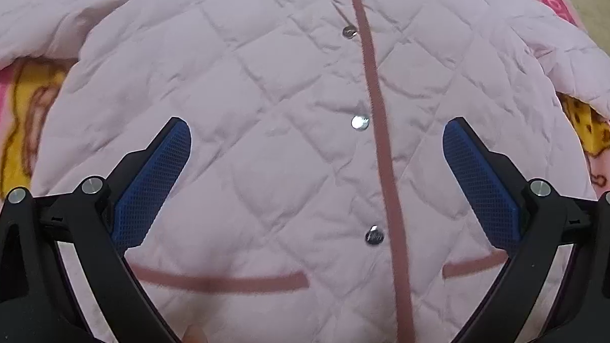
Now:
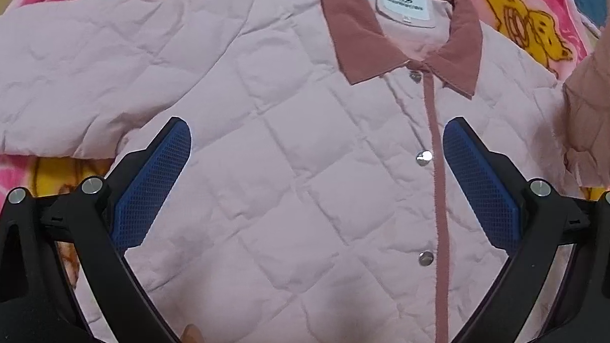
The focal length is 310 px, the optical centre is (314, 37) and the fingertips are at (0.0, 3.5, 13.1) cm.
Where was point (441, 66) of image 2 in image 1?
out of view
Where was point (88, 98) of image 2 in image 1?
[62, 6]
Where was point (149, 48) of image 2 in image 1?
out of view
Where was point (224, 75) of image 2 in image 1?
out of view
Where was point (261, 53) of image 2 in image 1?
out of view
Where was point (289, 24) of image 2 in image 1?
out of view
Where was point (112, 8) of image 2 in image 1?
out of view
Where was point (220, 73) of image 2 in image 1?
out of view
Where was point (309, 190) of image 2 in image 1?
[238, 57]
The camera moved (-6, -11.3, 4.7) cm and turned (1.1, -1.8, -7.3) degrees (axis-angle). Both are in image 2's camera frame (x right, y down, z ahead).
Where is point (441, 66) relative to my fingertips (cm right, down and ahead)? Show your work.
In image 1: out of view, so can't triangulate
Depth: about 34.1 cm
Right of the camera: about 14.9 cm
Down from the camera: about 3.5 cm
Offset = (right, down, depth) - fingertips = (14.9, 3.5, 34.1) - (0.0, 3.5, 13.1) = (14.9, 0.0, 21.0) cm
Between the fingers? no
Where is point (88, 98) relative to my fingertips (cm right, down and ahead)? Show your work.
In image 1: (62, 6)
Lens distortion: too large to triangulate
Depth: about 20.6 cm
Right of the camera: about -19.0 cm
Down from the camera: about 5.2 cm
Offset = (right, down, depth) - fingertips = (-19.0, 5.2, 20.6) - (0.0, 3.5, 13.1) = (-19.0, 1.7, 7.5) cm
Between the fingers? no
